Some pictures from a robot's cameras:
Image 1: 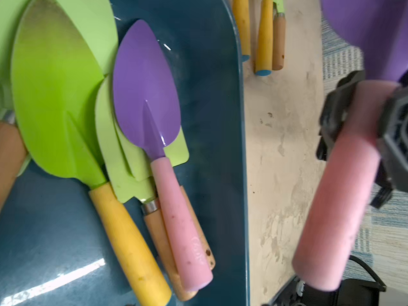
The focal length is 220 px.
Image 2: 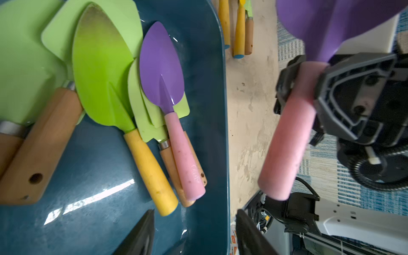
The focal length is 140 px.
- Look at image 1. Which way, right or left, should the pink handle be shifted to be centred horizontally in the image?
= left
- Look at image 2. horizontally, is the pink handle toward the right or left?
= right
